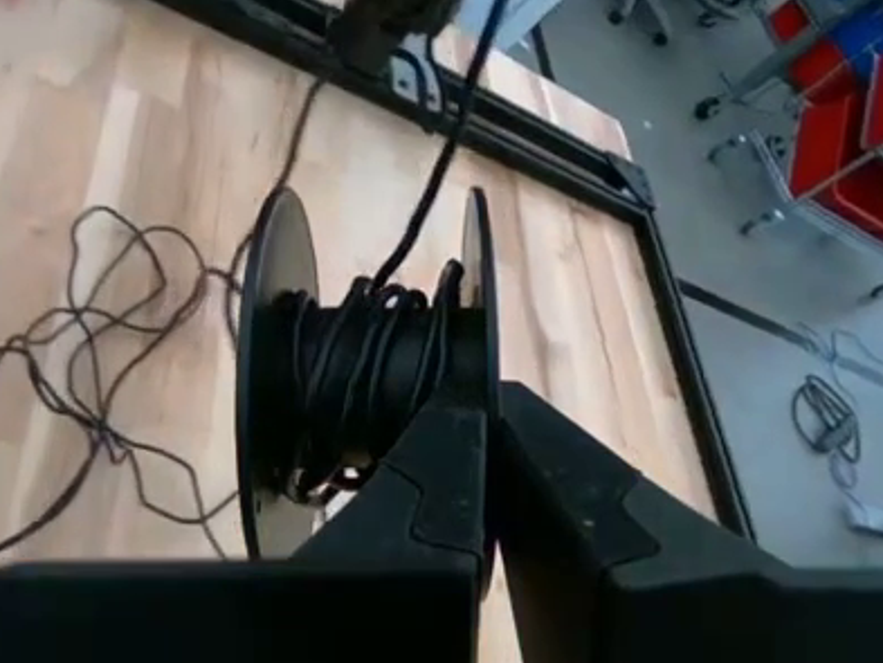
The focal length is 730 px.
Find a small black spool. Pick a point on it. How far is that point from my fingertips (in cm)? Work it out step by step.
Where the fingertips would meet: pixel (489, 406), depth ~ 10.9 cm
Small black spool: pixel (322, 439), depth ~ 11.9 cm
Ahead = object depth - fingertip depth = 11.9 - 10.9 = 1.0 cm
Right of the fingertips ~ -2.6 cm
Down from the fingertips ~ 0.7 cm
Distance = sqrt(ahead**2 + right**2 + down**2) = sqrt(1.0**2 + (-2.6)**2 + 0.7**2) = 2.9 cm
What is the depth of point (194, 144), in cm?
48.3
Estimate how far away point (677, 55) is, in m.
3.65
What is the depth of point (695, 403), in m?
0.67
